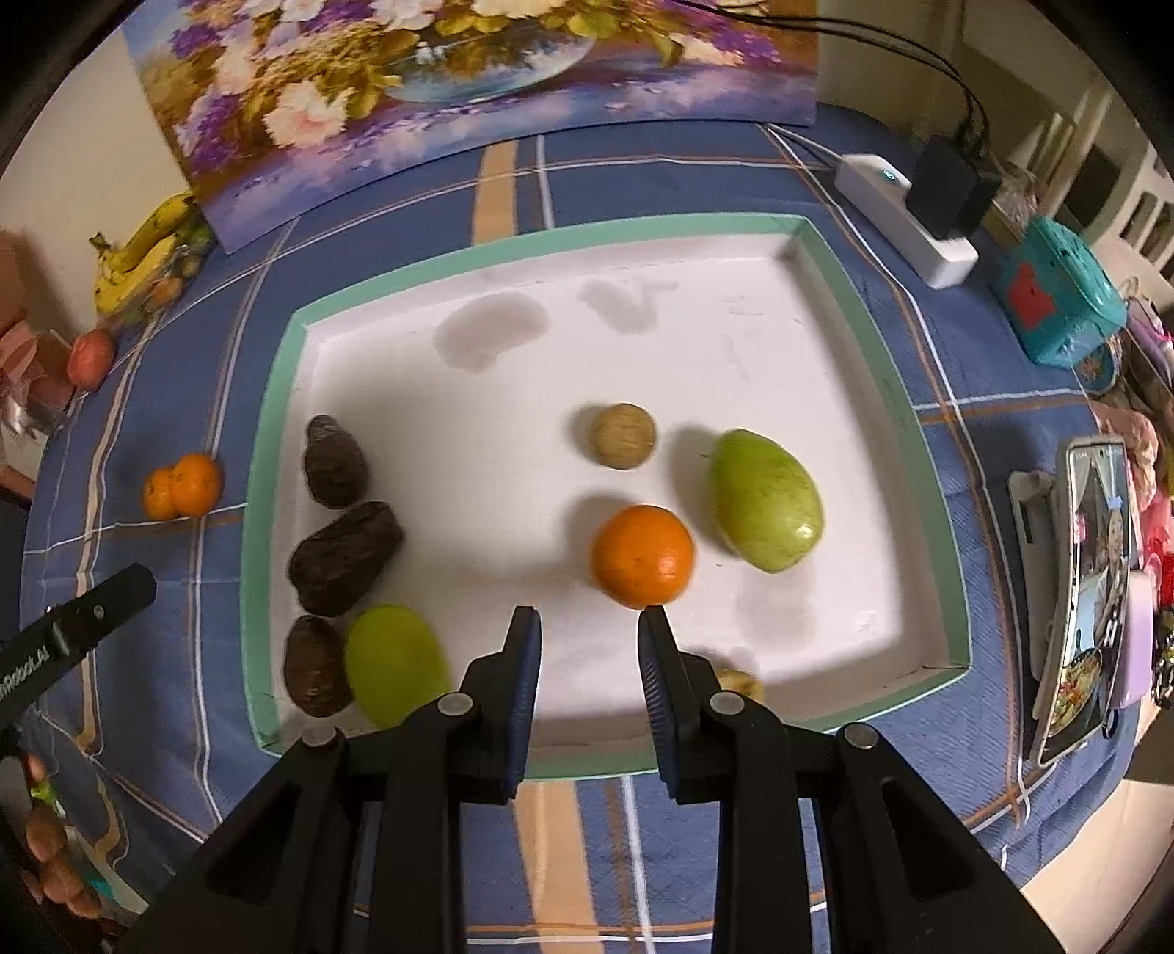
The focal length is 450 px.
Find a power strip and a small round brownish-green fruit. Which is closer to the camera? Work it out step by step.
Power strip: pixel (870, 180), depth: about 19.9 cm
Small round brownish-green fruit: pixel (625, 428), depth: about 16.1 cm
Compare the depths: 16.1 < 19.9
Closer to the camera: small round brownish-green fruit
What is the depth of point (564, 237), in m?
0.195
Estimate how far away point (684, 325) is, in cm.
19.9
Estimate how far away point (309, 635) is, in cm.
14.9
